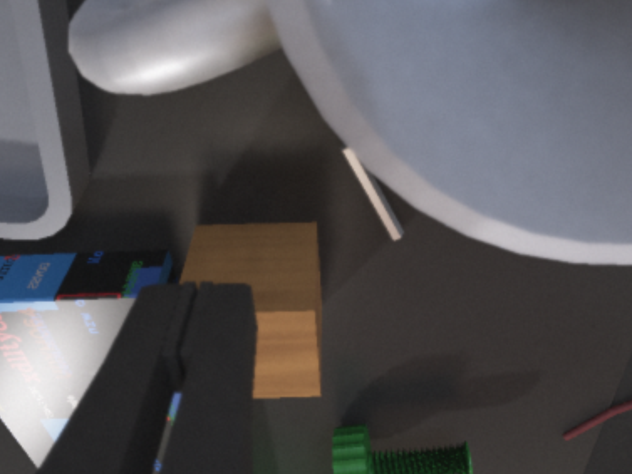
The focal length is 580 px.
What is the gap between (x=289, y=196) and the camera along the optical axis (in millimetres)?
180

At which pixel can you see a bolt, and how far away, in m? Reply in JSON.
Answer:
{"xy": [386, 468], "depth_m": 0.242}

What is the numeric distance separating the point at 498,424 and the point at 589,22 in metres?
0.200

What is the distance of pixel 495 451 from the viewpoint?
0.898ft

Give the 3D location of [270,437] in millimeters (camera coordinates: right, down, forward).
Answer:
(-21, 93, 267)

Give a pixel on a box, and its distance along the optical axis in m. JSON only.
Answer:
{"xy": [41, 332], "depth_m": 0.189}

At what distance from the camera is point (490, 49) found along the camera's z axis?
107 mm

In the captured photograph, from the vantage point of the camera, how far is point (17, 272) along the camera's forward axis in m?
0.190

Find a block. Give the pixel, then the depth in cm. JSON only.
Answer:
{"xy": [277, 295], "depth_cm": 16.1}

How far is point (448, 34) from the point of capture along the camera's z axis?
0.358ft

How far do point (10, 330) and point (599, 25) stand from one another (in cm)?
18.5

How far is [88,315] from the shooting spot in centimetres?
18.3

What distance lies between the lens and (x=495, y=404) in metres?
0.249

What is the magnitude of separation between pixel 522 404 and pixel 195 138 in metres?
0.181

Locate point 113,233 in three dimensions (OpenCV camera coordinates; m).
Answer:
(-0.066, -0.001, 0.191)

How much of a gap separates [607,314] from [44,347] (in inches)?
7.86

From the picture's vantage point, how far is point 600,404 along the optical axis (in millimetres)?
248
